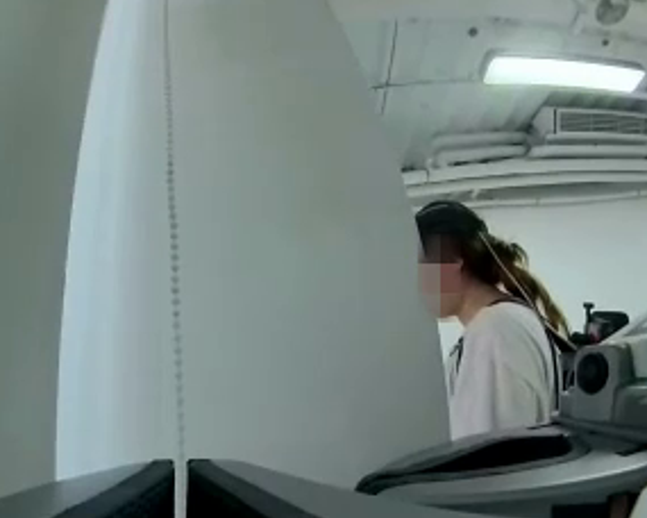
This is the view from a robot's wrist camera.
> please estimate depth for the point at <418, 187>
The depth is 8.5 ft.
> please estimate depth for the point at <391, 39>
The depth is 5.9 ft.
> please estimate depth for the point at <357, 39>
The depth is 5.8 ft.
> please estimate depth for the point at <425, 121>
The depth is 8.2 ft.
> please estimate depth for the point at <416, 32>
The depth is 5.9 ft.
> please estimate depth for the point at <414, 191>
The depth is 8.6 ft.
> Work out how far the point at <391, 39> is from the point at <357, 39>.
~0.6 ft
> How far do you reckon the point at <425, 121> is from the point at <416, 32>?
That's roughly 2.5 ft.
